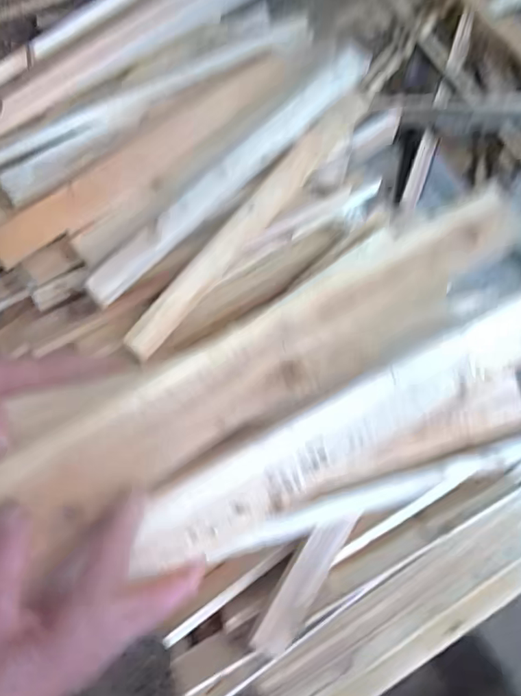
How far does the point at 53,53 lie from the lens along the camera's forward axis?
68.5cm

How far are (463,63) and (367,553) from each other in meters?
1.055

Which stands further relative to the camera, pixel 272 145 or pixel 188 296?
pixel 272 145

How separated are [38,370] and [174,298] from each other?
0.380 meters

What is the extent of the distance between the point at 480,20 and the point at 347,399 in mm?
1232

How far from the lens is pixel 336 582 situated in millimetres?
601

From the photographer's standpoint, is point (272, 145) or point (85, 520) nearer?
point (85, 520)

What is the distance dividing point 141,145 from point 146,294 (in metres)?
0.189

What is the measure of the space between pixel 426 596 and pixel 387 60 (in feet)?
3.429

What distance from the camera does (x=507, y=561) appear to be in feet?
2.334

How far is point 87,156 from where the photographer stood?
0.637 meters

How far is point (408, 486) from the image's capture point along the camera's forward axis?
371mm

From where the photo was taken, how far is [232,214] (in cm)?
71.0

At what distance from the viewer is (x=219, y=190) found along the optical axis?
71.3 cm

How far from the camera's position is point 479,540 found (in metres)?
0.697

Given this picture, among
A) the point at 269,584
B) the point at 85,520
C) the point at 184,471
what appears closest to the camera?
the point at 85,520

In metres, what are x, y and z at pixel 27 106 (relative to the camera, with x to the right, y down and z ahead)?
(-0.312, -0.307, 0.668)

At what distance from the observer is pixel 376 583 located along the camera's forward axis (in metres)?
0.624

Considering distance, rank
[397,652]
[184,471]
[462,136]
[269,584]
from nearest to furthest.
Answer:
1. [184,471]
2. [269,584]
3. [397,652]
4. [462,136]

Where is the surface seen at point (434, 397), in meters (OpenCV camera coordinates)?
(0.110, 0.037, 0.349)

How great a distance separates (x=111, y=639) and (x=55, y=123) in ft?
2.115

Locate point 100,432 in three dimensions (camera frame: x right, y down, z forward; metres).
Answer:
(-0.089, 0.048, 0.262)

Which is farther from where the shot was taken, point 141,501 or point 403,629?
point 403,629
